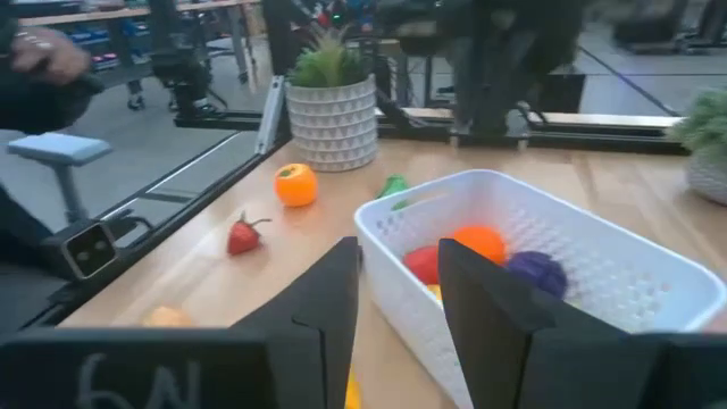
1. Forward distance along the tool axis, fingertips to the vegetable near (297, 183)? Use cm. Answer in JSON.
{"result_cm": 33.4}
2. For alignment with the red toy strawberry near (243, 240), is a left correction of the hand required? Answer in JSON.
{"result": true}
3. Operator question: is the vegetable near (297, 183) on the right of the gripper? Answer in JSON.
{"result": false}
